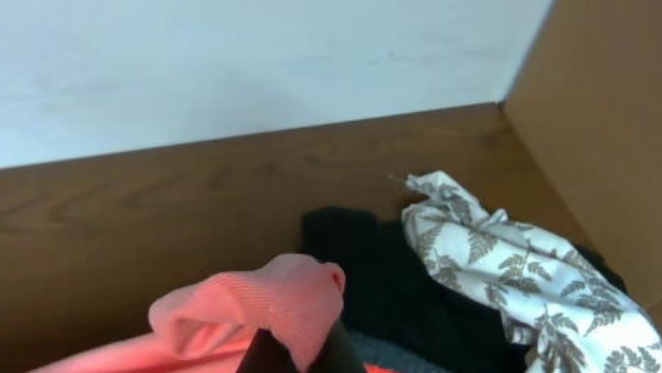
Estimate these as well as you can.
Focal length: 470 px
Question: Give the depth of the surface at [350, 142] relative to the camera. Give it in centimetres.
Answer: 81.7 centimetres

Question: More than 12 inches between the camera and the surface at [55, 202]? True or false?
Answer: true

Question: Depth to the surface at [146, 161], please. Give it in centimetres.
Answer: 75.6 centimetres

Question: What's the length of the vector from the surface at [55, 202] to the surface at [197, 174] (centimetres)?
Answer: 22.0 centimetres

